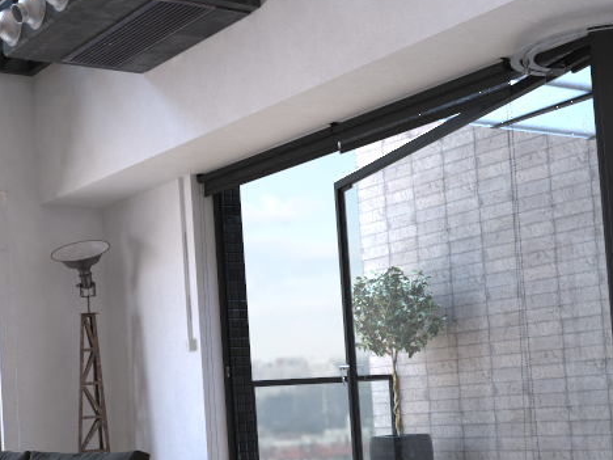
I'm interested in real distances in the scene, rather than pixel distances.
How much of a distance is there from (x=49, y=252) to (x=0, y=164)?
0.56 metres

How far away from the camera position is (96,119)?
6052mm

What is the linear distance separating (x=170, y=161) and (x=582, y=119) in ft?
7.10

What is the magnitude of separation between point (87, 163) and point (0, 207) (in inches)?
26.2

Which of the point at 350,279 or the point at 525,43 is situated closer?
the point at 525,43

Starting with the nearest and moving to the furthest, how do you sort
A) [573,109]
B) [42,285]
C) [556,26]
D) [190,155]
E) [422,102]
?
[556,26]
[573,109]
[422,102]
[190,155]
[42,285]

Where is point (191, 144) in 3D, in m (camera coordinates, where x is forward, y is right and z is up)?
(5.40, -0.53, 0.39)

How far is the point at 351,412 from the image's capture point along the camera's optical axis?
6.27 meters

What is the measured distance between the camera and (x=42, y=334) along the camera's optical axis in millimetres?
6456

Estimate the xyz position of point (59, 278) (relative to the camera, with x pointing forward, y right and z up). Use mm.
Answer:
(6582, -1413, -274)

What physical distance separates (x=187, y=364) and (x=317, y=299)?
3875cm

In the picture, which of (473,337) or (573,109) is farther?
(473,337)

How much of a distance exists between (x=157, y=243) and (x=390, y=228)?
4.29ft

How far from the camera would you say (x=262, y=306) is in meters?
44.6

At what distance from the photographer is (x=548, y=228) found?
14.9ft

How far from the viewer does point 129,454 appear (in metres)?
4.29

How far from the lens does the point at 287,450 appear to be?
8.72 m

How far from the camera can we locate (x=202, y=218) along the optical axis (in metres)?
6.06

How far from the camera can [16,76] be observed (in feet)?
21.8

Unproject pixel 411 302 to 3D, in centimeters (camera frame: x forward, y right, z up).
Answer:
(563, 51, -35)

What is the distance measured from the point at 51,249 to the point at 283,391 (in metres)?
2.78

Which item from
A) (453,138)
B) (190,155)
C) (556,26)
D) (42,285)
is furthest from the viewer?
(42,285)
